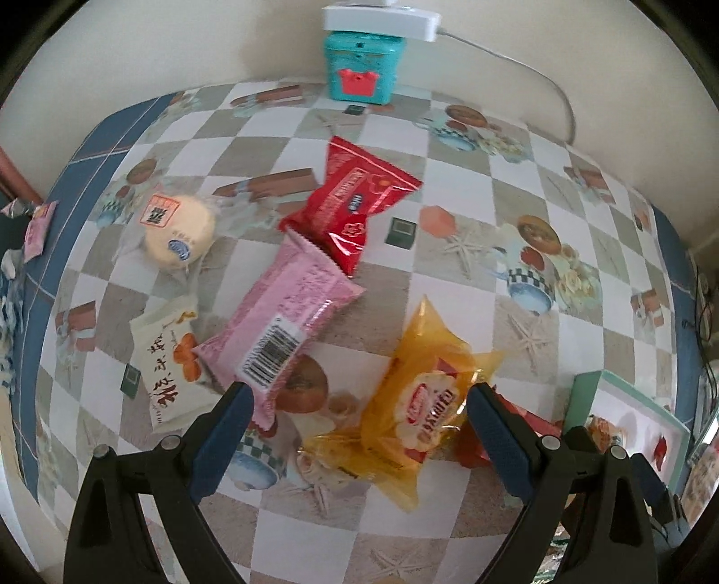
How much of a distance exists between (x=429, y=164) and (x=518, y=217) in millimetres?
94

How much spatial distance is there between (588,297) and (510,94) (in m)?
0.271

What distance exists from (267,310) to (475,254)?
15.5 cm

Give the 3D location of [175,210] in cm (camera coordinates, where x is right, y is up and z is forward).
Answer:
(-12.8, 6.8, 15.4)

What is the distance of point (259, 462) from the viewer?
0.148 meters

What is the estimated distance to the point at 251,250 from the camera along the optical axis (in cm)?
19.0

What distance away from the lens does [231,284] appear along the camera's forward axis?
18.3 cm

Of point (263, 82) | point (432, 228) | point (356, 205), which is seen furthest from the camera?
point (263, 82)

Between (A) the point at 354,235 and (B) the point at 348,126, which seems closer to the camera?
(A) the point at 354,235

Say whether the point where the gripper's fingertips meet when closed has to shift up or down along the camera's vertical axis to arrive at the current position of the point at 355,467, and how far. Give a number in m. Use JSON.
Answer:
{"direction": "down", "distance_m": 0.046}

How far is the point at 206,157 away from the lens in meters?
0.221

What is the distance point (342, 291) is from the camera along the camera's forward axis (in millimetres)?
159

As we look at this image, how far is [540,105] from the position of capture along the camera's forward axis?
230 millimetres

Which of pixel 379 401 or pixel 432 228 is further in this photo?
pixel 432 228

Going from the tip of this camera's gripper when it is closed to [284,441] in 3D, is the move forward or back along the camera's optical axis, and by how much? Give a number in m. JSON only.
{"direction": "forward", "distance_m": 0.023}

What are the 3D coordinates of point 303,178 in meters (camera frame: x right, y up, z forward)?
(-0.046, 0.110, 0.211)

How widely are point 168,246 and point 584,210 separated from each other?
0.401 metres

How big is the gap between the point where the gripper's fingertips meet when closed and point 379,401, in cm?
1.6

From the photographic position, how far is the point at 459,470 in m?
0.151

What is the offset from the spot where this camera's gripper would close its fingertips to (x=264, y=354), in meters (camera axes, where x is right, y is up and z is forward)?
(-0.048, 0.011, 0.006)

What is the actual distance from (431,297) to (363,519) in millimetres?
158

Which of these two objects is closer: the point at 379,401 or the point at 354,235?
the point at 379,401

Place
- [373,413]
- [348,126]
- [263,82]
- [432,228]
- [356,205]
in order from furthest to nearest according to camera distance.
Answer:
[263,82], [348,126], [432,228], [356,205], [373,413]

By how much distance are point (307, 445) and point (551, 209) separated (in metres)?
0.301

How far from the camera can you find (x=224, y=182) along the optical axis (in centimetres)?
21.0

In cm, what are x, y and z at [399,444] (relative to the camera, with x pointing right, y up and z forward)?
(1.9, -6.3, 11.6)

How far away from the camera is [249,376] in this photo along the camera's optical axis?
134 millimetres
